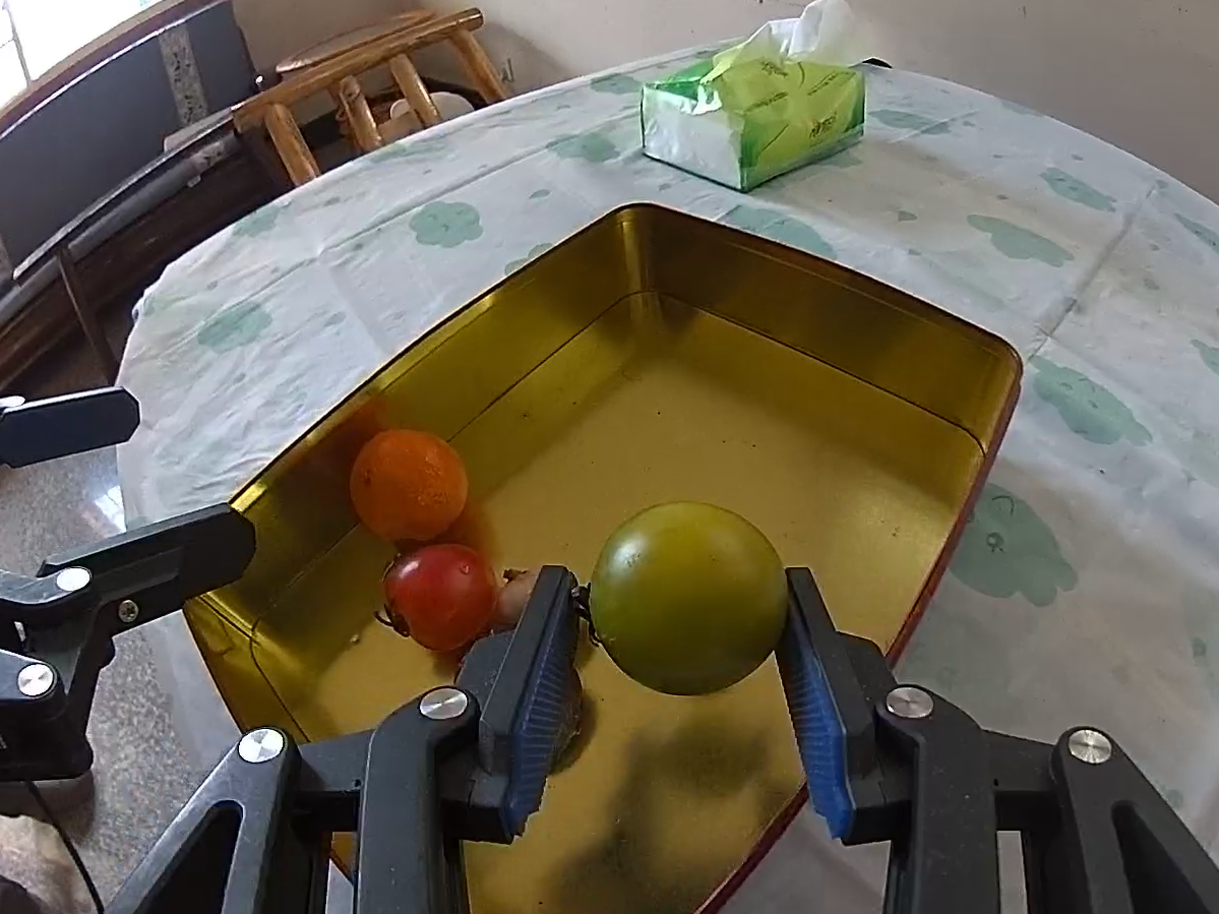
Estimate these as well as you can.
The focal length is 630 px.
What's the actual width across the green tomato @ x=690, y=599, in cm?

Maybe 3.4 cm.

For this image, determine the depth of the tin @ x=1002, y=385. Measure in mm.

About 188 mm.

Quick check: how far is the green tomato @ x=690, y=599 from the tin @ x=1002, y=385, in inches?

roughly 5.8 in

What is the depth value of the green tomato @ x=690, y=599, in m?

The depth is 0.097 m.

